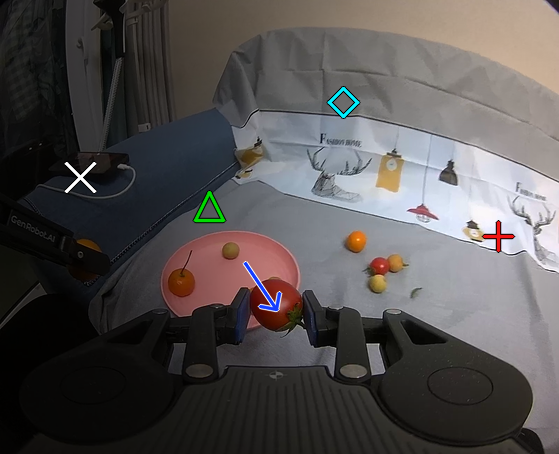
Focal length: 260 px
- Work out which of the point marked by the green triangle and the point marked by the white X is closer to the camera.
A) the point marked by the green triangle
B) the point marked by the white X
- B
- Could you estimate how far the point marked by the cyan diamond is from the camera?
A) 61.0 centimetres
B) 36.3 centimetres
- A
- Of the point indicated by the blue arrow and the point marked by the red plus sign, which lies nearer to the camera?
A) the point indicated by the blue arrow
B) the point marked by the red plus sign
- A
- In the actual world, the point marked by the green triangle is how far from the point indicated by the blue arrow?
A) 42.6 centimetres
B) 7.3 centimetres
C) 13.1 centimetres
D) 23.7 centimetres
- A
